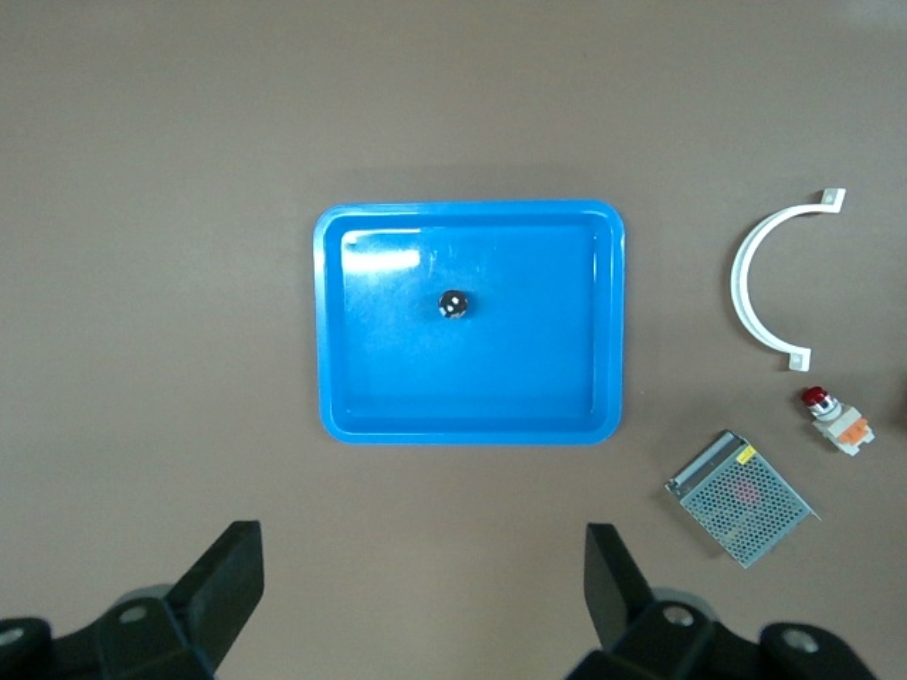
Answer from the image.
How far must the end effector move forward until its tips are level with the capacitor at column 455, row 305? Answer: 422mm
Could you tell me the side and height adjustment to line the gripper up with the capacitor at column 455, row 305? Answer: right by 7mm / up by 68mm
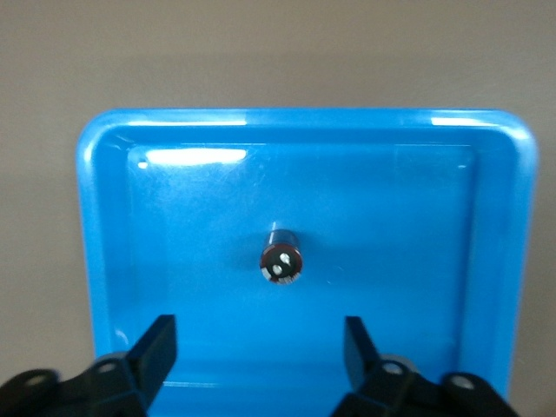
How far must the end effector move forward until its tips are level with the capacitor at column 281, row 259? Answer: 67mm
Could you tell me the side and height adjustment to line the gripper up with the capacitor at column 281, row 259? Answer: right by 11mm / up by 24mm
